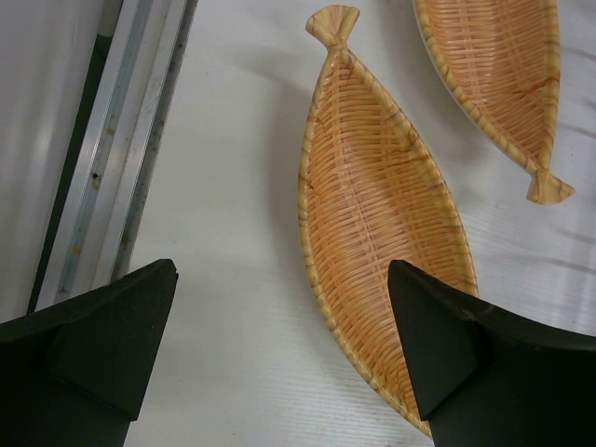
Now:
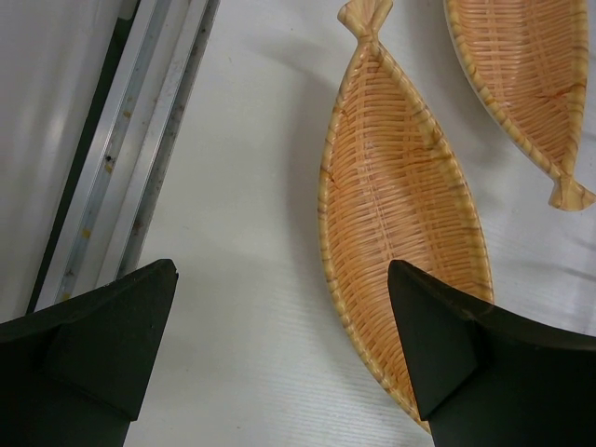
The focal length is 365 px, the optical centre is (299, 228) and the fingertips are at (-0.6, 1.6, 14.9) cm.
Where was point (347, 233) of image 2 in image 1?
[330, 237]
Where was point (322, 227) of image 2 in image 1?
[303, 234]
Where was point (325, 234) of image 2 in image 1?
[307, 240]
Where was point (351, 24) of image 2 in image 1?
[319, 34]
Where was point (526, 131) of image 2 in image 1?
[504, 127]
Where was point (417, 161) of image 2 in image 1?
[396, 163]
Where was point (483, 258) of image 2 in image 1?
[466, 255]
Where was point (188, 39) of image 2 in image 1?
[165, 56]
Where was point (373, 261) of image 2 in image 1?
[358, 263]
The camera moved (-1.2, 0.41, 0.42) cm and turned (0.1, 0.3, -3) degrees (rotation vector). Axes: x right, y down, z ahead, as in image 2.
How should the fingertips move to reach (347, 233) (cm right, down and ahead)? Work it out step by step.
Same point in image 1: (330, 237)
Lens distortion: small
Without the rotation = (330, 237) rotated by (-0.1, -0.3, 3) degrees = (328, 239)
Shift in x = 328 − 347 = -19 px
Pixels from centre = 328 − 299 = 29 px
Depth = (focal length × move right − pixels from centre × move ahead) / shift = (365 × (-1.2) − 29 × 0.42) / (-19) = (-438 − 12.18) / (-19) = -450.18 / (-19) = 23.7 cm
Right of the camera = (x − centre x) × depth / focal length = (347 − 299) × 23.7 / 365 = 3.1 cm
Down from the camera = (y − centre y) × depth / focal length = (233 − 228) × 23.7 / 365 = 0.3 cm
From the fingertips = (right, down, depth) − fingertips = (3.1, 0.3, 23.7) − (-0.6, 1.6, 14.9) = (3.7, -1.3, 8.8) cm
Between the fingers? no
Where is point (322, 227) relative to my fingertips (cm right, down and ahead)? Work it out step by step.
Same point in image 1: (303, 234)
Lens distortion: small
Without the rotation = (303, 234) rotated by (-0.1, -0.3, 3) degrees = (301, 235)
Shift in x = 301 − 322 = -21 px
Pixels from centre = 301 − 299 = 2 px
Depth = (focal length × move right − pixels from centre × move ahead) / shift = (365 × (-1.2) − 2 × 0.42) / (-21) = (-438 − 0.84) / (-21) = -438.84 / (-21) = 20.9 cm
Right of the camera = (x − centre x) × depth / focal length = (322 − 299) × 20.9 / 365 = 1.3 cm
Down from the camera = (y − centre y) × depth / focal length = (227 − 228) × 20.9 / 365 = -0.1 cm
From the fingertips = (right, down, depth) − fingertips = (1.3, -0.1, 20.9) − (-0.6, 1.6, 14.9) = (1.9, -1.7, 6.0) cm
Between the fingers? no
